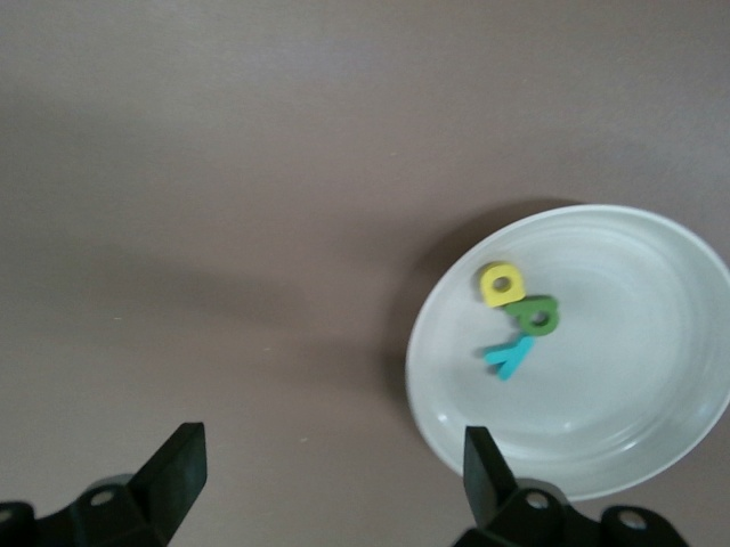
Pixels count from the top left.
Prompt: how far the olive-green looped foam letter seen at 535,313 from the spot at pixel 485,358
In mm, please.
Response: approximately 42 millimeters

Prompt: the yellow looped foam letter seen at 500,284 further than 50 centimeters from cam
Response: no

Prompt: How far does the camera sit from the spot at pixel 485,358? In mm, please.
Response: approximately 279 millimeters

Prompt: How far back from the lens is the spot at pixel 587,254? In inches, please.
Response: approximately 10.3 inches

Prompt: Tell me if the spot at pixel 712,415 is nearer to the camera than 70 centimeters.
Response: yes

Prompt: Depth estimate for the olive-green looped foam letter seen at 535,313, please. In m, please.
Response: approximately 0.274 meters

